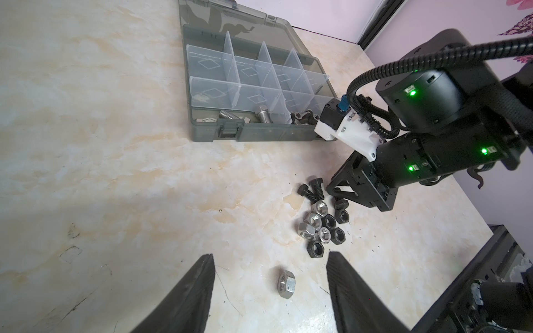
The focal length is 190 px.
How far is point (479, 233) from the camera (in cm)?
46.2
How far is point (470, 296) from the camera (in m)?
0.34
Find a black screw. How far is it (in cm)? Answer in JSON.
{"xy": [304, 192], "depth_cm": 29.5}
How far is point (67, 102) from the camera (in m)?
0.23
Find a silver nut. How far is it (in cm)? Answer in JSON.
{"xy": [287, 281], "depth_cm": 21.7}
